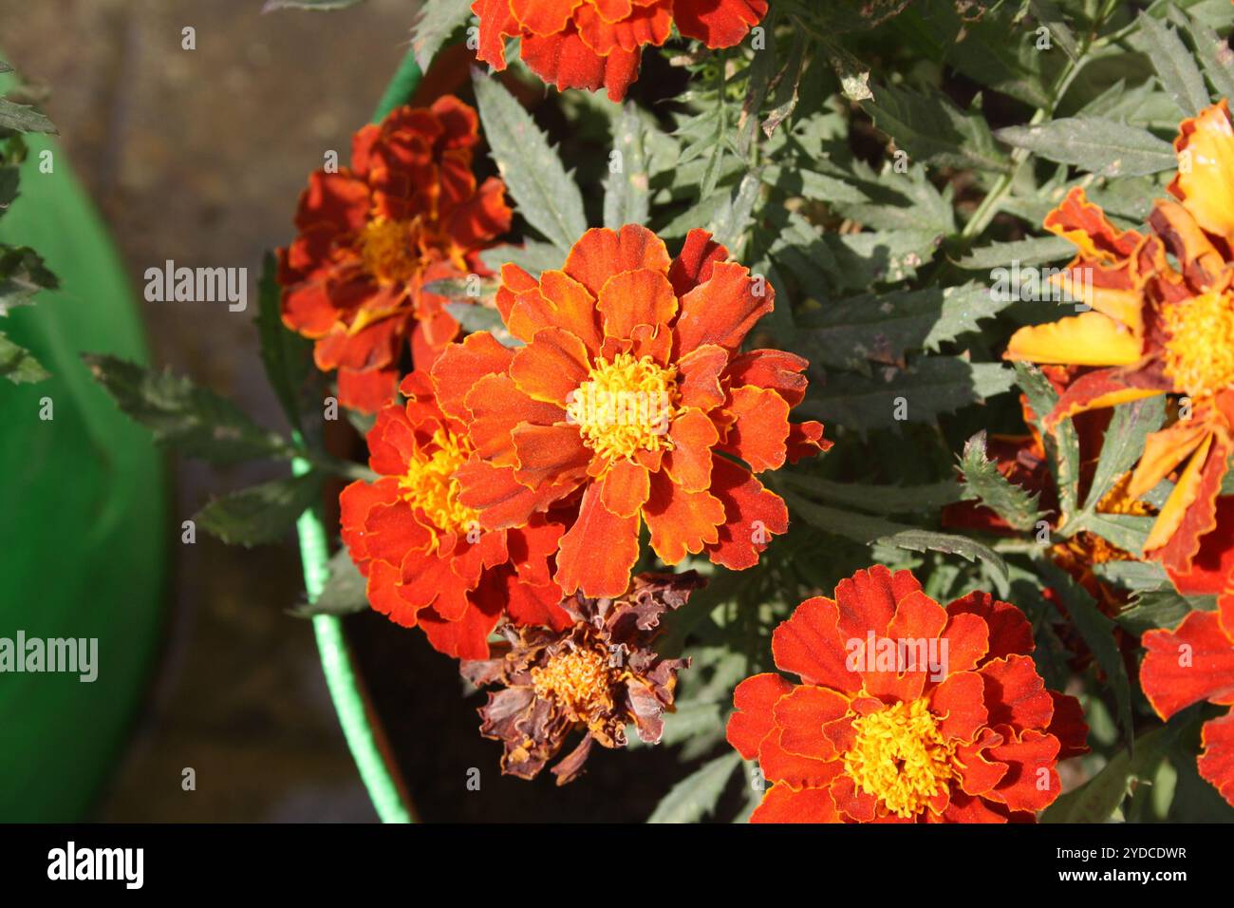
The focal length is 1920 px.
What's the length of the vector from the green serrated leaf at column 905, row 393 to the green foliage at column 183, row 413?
124 millimetres
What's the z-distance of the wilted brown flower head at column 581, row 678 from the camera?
267 millimetres
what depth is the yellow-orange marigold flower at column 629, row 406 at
257 millimetres
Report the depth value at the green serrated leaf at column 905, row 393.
291 millimetres
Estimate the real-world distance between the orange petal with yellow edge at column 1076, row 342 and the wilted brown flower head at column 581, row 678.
81 millimetres
